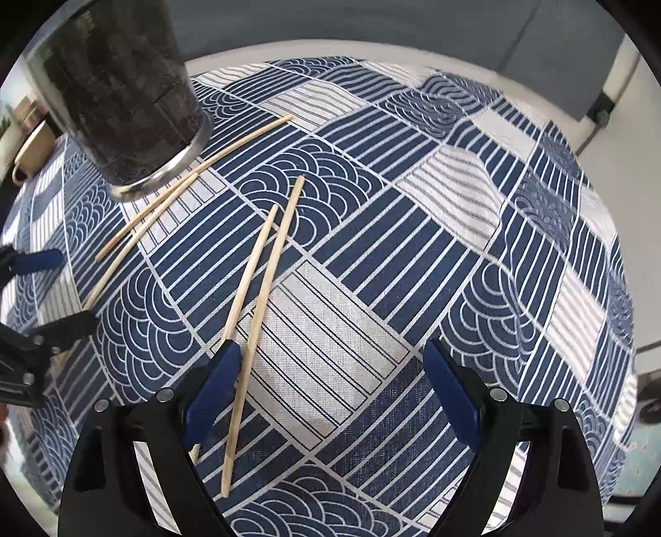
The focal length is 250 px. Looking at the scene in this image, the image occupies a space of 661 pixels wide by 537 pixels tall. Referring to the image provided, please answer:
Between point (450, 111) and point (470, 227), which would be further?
point (450, 111)

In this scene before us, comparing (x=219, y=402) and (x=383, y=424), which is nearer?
(x=219, y=402)

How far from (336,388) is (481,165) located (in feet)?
0.64

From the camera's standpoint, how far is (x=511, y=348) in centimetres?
11.8

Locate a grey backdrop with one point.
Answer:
(372,20)

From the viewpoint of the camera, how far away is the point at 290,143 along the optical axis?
0.17 metres

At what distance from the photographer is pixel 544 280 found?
5.29 inches

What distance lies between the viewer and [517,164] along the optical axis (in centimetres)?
17.5

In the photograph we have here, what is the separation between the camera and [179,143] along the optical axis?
0.483 ft

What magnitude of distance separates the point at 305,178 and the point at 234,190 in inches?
1.85

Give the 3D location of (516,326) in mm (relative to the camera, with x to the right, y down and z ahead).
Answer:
(114, 32, 123)

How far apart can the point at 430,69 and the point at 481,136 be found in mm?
150

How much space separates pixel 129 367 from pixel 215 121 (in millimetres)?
207

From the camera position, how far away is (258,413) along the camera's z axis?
10.6cm

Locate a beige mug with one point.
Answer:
(29, 152)

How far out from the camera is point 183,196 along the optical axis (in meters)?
0.15

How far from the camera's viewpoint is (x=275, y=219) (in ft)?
0.47

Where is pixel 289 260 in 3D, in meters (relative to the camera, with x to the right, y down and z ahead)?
(-0.022, -0.008, 0.135)
